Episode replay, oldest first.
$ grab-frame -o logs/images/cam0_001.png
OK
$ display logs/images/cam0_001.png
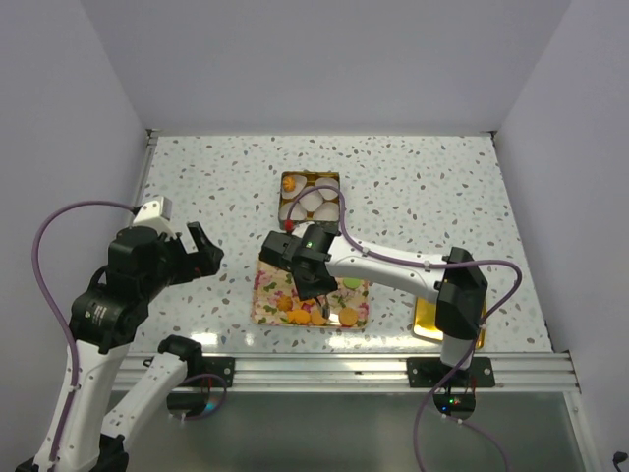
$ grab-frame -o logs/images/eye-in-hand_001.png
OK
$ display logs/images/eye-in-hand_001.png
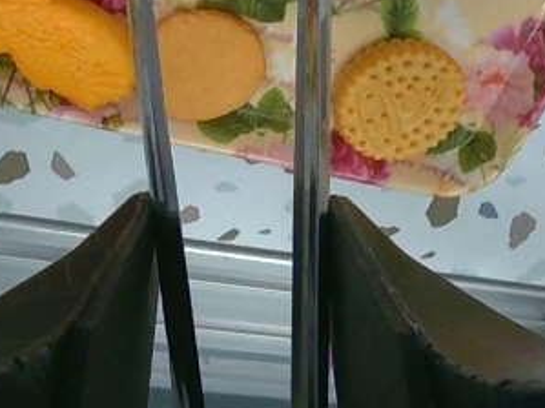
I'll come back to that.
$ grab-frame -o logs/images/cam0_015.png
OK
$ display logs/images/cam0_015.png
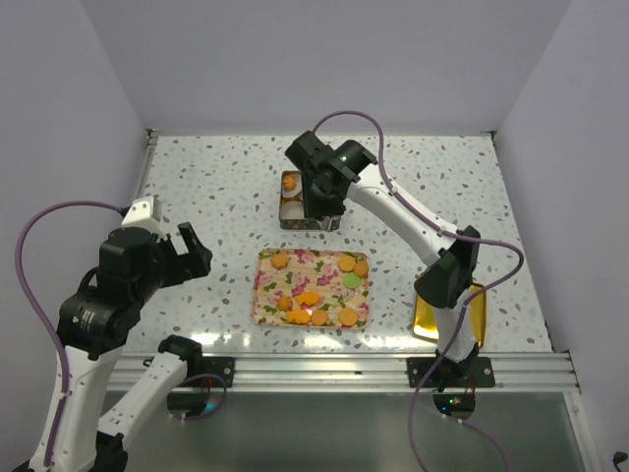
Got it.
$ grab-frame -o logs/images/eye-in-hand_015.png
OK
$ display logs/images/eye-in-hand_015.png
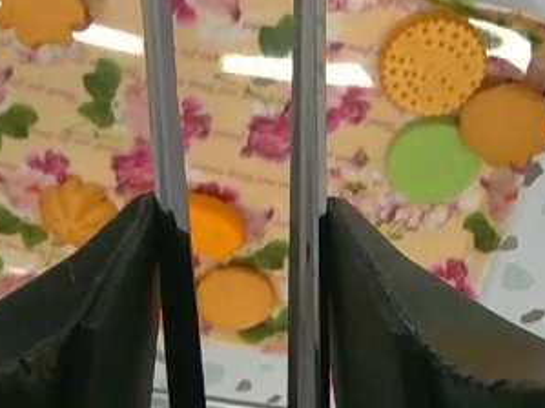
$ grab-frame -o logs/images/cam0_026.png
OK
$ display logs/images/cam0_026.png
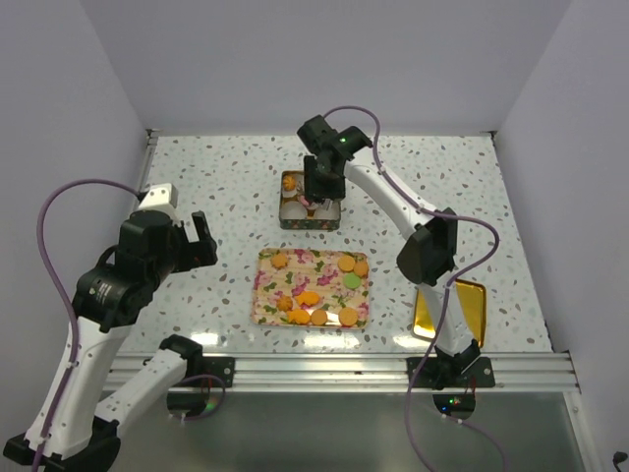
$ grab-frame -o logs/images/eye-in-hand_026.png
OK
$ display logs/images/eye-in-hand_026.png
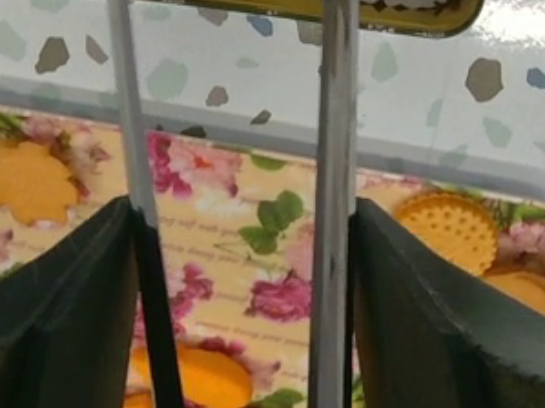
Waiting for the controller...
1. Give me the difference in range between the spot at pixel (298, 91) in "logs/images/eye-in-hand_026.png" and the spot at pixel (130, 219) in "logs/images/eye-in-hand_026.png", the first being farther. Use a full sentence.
Subtracting the depth of the spot at pixel (130, 219) in "logs/images/eye-in-hand_026.png" from that of the spot at pixel (298, 91) in "logs/images/eye-in-hand_026.png" gives 16.1 cm.
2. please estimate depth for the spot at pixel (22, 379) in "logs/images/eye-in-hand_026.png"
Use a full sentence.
Seen from the camera, the spot at pixel (22, 379) in "logs/images/eye-in-hand_026.png" lies at a depth of 7.3 cm.
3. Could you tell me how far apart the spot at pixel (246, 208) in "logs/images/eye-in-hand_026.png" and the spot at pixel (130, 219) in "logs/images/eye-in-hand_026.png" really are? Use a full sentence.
From the spot at pixel (246, 208) in "logs/images/eye-in-hand_026.png" to the spot at pixel (130, 219) in "logs/images/eye-in-hand_026.png" it is 19.2 cm.
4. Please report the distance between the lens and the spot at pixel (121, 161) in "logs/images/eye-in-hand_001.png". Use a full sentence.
Along the camera's viewing axis, the spot at pixel (121, 161) in "logs/images/eye-in-hand_001.png" is 27.0 cm out.
